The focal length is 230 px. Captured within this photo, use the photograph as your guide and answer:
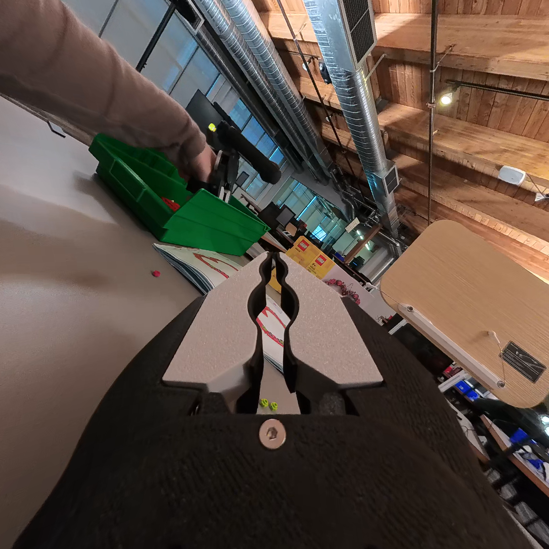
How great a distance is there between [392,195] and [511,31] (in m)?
3.083

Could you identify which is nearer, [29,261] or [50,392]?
[50,392]

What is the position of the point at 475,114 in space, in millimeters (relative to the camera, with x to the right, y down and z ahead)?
(2533, -2018, 2901)

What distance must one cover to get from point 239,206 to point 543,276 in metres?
6.015

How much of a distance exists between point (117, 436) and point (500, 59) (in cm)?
324.4

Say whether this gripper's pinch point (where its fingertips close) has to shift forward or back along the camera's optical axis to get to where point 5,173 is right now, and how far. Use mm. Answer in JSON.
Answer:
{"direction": "forward", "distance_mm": 75}

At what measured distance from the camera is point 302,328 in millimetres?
81

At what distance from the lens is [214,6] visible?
3.795 metres

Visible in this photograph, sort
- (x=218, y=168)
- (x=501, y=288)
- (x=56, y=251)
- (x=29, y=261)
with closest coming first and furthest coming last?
(x=29, y=261) → (x=56, y=251) → (x=218, y=168) → (x=501, y=288)

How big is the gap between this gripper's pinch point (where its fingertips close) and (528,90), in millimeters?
3801

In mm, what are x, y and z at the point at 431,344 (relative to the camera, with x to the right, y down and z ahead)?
(1940, 870, 2854)

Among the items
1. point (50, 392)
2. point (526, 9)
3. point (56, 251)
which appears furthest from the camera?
point (526, 9)

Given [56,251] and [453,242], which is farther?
[453,242]

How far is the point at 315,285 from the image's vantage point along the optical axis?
10.4 centimetres

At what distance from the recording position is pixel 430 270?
481mm

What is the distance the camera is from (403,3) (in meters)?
2.443

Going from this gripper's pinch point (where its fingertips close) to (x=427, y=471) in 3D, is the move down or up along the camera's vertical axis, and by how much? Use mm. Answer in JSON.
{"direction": "down", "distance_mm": 52}

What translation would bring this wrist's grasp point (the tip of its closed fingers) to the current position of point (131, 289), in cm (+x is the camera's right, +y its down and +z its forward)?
(-13.6, 2.8, 6.6)

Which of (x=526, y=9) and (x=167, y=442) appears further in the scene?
(x=526, y=9)

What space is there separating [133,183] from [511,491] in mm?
2517

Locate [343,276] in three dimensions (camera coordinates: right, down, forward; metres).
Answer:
(0.165, 0.004, 0.553)

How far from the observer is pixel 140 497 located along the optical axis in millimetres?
42

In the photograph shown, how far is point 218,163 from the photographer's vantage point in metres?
0.373

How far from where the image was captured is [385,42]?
2560mm

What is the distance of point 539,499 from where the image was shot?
111.3 cm

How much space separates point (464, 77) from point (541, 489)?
3731 millimetres

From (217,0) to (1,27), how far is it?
18.582 feet
